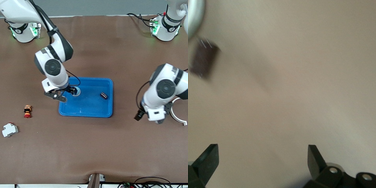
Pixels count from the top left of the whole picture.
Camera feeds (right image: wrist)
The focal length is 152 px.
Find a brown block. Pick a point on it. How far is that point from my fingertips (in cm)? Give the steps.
Where the fingertips would meet: pixel (263, 153), depth ≈ 16.4 cm
Brown block: pixel (203, 62), depth ≈ 25.5 cm
Forward = object depth - fingertip depth = 25.5 - 16.4 = 9.1 cm
Right of the fingertips ≈ -10.7 cm
Down from the fingertips ≈ -11.8 cm
Total distance = √(forward² + right² + down²) = √(9.1² + (-10.7)² + (-11.8)²) = 18.3 cm
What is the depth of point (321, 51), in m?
0.260
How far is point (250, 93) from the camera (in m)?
0.279
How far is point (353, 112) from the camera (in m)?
0.275
